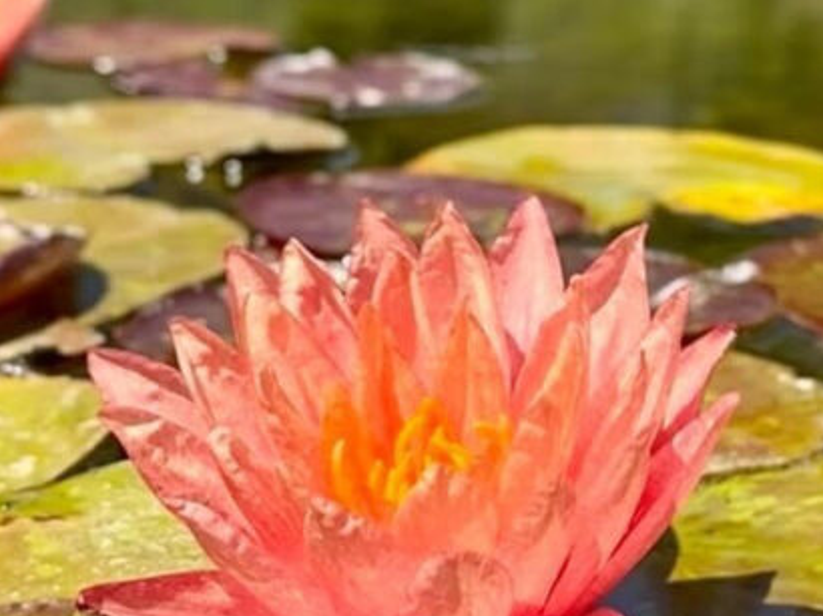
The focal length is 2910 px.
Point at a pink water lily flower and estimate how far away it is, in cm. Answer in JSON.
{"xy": [420, 468], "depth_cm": 51.8}
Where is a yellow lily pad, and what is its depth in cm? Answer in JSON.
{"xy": [669, 173], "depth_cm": 94.2}
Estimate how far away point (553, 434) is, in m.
0.51
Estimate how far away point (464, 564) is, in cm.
49.9
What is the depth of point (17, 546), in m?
0.61
